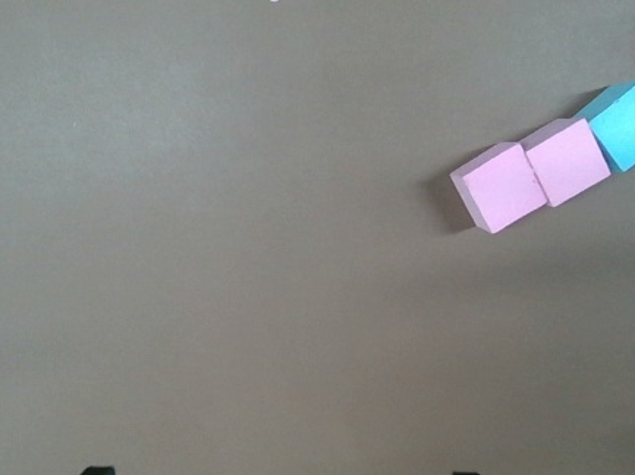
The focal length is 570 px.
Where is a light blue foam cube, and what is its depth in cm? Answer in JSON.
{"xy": [629, 122], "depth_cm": 51.6}
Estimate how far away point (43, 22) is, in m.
0.55
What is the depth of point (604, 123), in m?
0.52
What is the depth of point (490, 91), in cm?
56.5
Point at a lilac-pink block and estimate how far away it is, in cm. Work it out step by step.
Position in the image: (499, 188)
Opposite edges: (467, 205), (532, 168)
Size in the image = √((532 − 467)² + (205 − 168)²) = 75 px
Actual size ≈ 6.7 cm
Depth = focal length × actual size ÷ size in the image = 570 × 6.7 ÷ 75 = 50.9 cm
